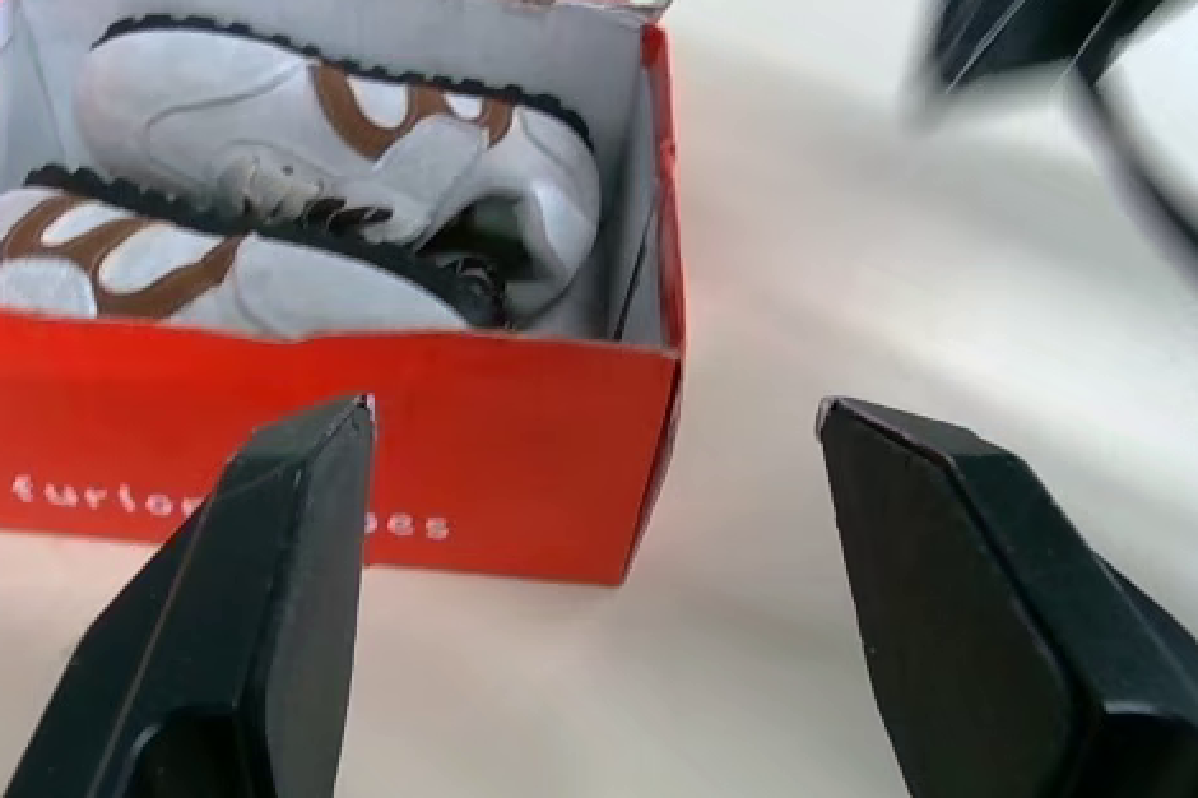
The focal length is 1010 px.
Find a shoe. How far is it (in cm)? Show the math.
Position in the image: (197, 110)
Opposite edges: (89, 54), (594, 230)
Span in the image = √((594 - 89)² + (230 - 54)²) = 535 px
Physical span ≈ 14.4 cm
Depth = focal length × physical span / span in the image = 1010 × 14.4 / 535 = 27.2 cm
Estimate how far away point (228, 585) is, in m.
0.066
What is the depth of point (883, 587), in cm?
8.9
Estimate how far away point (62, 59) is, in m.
0.289
